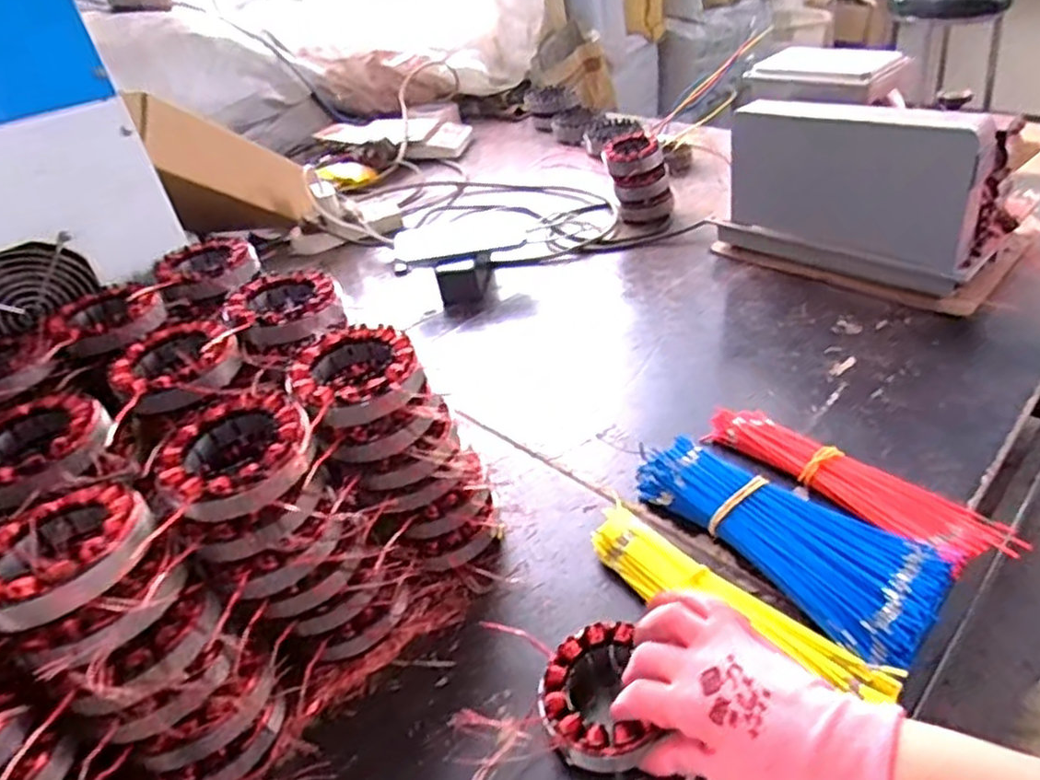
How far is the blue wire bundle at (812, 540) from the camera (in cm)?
55.2
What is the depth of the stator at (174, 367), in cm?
52.9
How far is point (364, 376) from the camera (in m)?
0.480
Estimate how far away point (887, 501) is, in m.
0.586
